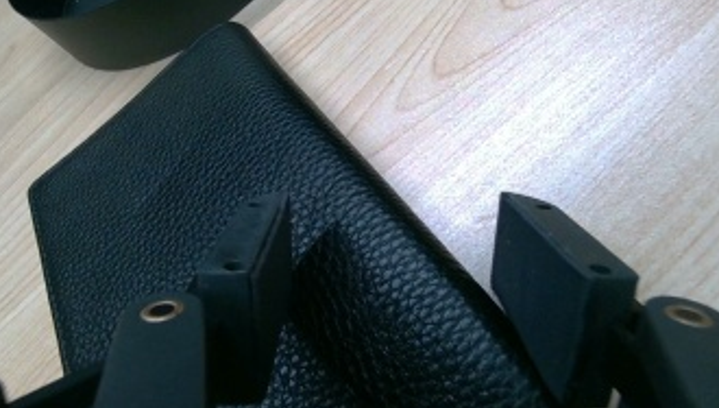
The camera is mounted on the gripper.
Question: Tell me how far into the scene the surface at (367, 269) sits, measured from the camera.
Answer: 3.7 inches.

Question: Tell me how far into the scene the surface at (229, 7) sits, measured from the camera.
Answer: 7.4 inches.

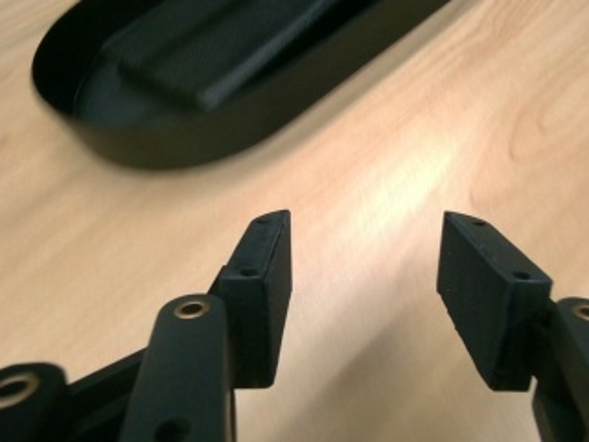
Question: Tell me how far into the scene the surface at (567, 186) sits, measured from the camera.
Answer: 5.9 inches.

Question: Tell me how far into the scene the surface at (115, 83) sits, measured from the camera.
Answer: 9.6 inches.

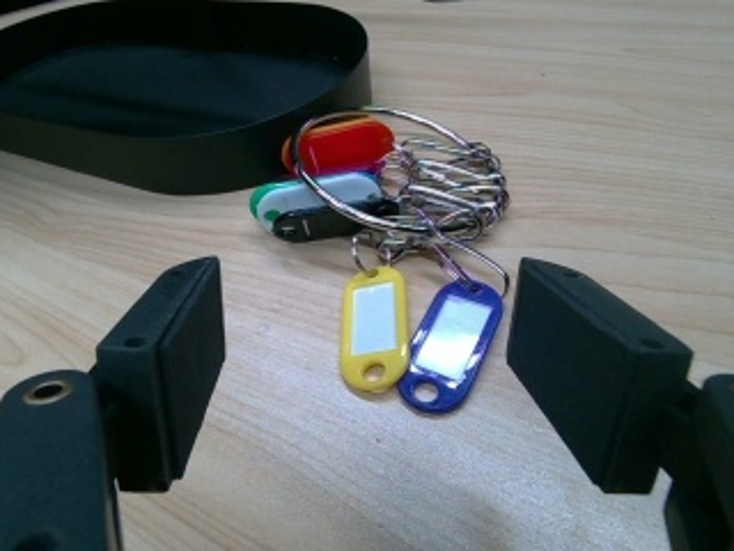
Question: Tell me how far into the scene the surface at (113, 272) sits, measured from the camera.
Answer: 7.6 inches.

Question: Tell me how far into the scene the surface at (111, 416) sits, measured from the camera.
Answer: 2.5 inches.

